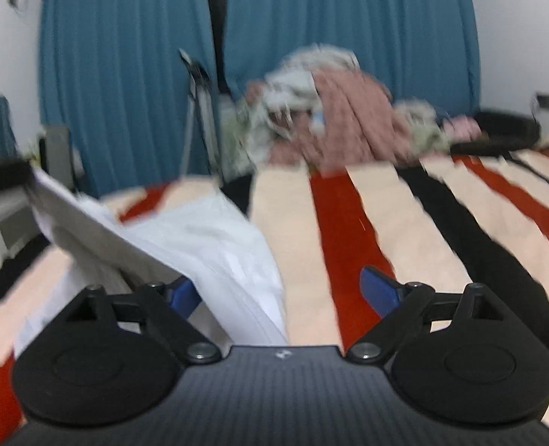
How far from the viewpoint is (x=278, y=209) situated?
486 millimetres

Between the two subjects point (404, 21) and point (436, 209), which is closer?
point (436, 209)

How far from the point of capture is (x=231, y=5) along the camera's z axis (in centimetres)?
123.1

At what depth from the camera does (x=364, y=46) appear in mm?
1378

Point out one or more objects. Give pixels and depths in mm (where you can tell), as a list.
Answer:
- striped bedspread (412,233): 401 mm
- white garment (205,230)

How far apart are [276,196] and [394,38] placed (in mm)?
1525

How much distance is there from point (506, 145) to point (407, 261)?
3.500ft

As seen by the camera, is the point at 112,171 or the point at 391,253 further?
the point at 112,171

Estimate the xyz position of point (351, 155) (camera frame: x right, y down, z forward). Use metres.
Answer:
(0.286, -0.252, 0.996)

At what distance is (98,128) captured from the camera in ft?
4.899

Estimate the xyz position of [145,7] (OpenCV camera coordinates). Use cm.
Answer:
(-80.9, -128.9, 118.6)

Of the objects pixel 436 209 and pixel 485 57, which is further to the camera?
pixel 485 57

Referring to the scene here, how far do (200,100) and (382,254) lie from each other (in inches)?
48.34

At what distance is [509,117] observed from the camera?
112.5 centimetres

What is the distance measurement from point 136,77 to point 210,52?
485 mm

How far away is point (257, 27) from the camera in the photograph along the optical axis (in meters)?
1.304

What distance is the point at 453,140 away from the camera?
1088 mm

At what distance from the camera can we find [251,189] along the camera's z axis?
1.813 feet
